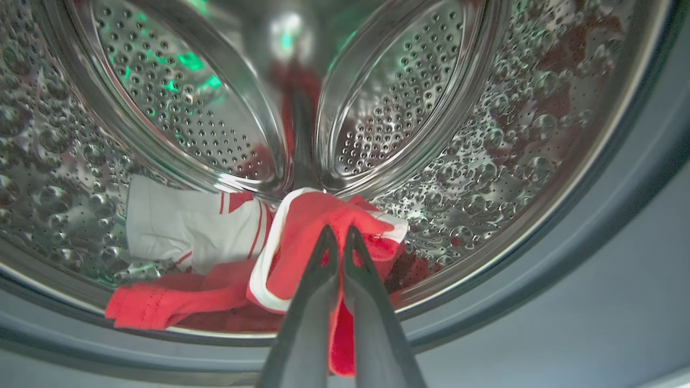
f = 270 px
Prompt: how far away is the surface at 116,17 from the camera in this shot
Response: The camera is separated from the surface at 116,17 by 26.0 centimeters.

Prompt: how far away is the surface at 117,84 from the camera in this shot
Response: The camera is separated from the surface at 117,84 by 29.5 centimeters.

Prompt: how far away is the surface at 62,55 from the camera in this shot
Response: The camera is separated from the surface at 62,55 by 25.3 centimeters.

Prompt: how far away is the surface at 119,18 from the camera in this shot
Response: The camera is separated from the surface at 119,18 by 26.1 centimeters.

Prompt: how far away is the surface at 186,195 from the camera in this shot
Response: The camera is separated from the surface at 186,195 by 35.2 centimeters.

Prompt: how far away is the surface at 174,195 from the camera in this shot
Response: The camera is separated from the surface at 174,195 by 34.4 centimeters.

